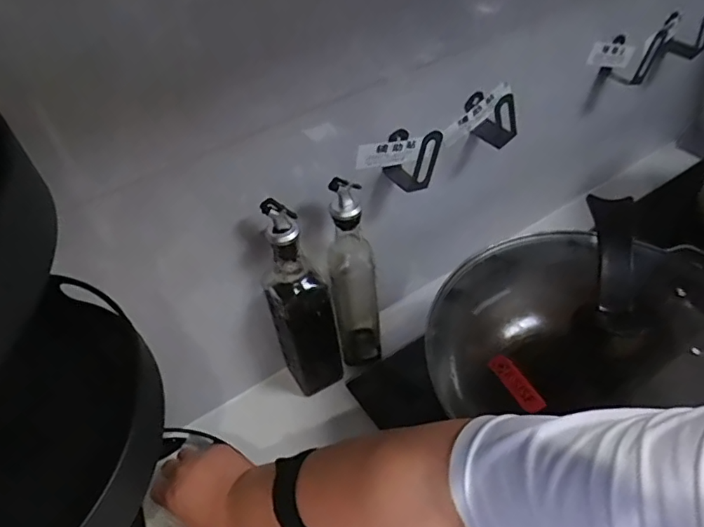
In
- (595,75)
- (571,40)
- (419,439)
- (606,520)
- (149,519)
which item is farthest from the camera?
(595,75)

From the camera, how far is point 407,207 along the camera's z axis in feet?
2.510

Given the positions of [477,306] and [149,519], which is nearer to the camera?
[149,519]

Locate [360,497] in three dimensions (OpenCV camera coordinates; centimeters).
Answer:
(0.6, 16.2, 36.2)

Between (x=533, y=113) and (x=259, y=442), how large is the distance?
26.77 inches

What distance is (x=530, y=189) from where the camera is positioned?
1.130 metres

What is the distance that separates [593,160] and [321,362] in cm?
70.2

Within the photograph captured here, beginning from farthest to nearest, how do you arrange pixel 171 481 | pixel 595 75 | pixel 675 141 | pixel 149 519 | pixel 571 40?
pixel 675 141
pixel 595 75
pixel 571 40
pixel 149 519
pixel 171 481

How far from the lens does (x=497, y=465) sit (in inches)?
11.69

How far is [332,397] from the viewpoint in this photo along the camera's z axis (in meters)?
0.684

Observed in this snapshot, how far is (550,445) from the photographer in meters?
0.284

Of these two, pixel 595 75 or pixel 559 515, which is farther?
pixel 595 75

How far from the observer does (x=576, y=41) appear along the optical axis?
642 millimetres

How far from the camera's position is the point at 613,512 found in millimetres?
242

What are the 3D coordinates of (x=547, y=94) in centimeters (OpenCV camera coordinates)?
(30.8, -26.5, 82.1)

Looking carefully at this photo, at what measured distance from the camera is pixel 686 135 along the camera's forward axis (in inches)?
35.93

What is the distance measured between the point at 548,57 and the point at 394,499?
61.9 centimetres

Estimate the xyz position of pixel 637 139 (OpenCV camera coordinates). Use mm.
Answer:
(506, -221, 928)

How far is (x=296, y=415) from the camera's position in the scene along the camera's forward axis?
0.680 metres

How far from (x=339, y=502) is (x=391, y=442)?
2.48 inches

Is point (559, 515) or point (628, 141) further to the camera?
point (628, 141)

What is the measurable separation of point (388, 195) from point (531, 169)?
0.565 meters

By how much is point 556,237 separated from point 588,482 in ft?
1.320
